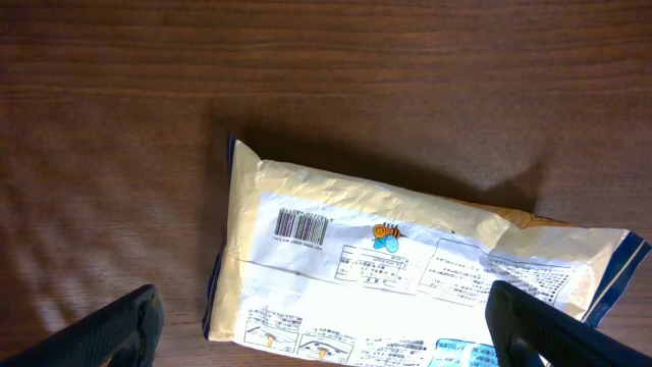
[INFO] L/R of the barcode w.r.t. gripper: Left.
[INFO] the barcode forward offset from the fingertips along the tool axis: 6.8 centimeters.
